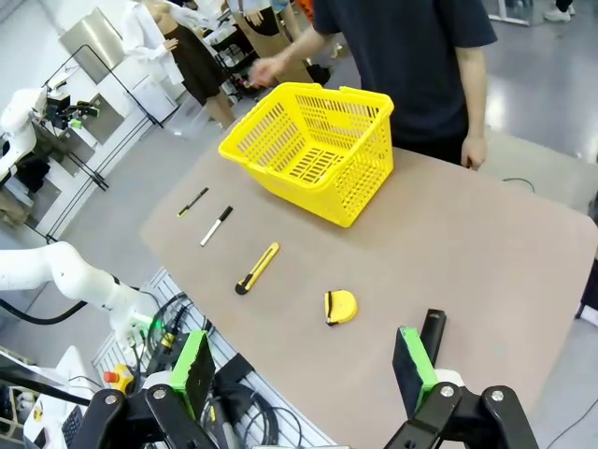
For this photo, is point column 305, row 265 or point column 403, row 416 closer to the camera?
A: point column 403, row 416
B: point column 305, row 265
A
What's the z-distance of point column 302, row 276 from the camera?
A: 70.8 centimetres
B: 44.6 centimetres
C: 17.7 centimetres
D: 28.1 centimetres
A
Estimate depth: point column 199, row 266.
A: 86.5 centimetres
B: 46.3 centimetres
A
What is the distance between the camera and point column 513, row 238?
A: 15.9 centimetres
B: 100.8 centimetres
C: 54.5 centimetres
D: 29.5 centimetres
C
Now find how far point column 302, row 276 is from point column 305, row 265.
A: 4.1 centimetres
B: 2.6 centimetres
B
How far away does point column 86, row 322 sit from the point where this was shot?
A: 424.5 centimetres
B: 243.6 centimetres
B
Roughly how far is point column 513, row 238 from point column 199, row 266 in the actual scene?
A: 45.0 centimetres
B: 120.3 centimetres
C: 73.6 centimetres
C
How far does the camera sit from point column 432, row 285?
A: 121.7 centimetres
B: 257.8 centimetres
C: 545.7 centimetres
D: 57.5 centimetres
D
